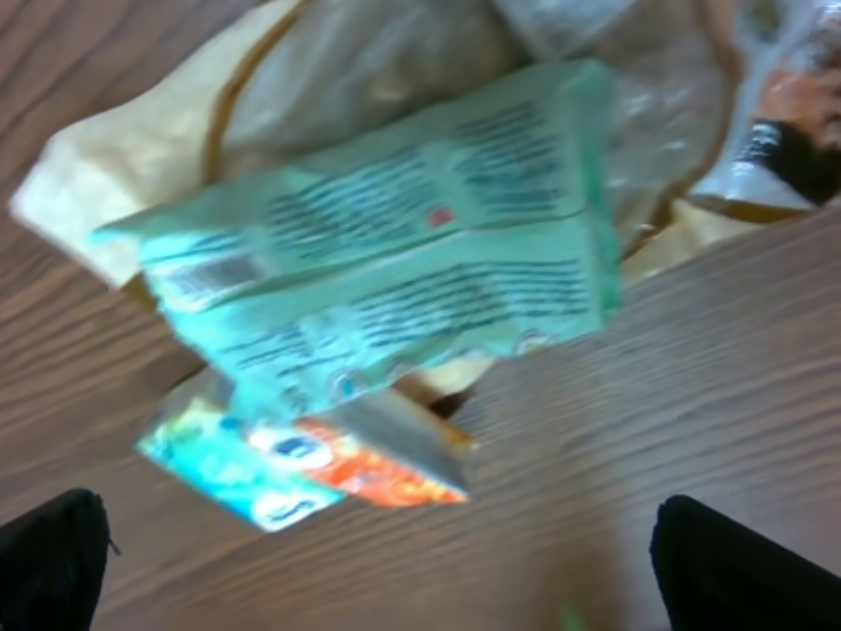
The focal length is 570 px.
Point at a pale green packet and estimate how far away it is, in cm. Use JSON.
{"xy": [410, 253], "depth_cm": 13.8}
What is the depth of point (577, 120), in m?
0.119
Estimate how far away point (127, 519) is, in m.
0.303
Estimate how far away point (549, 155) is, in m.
0.121
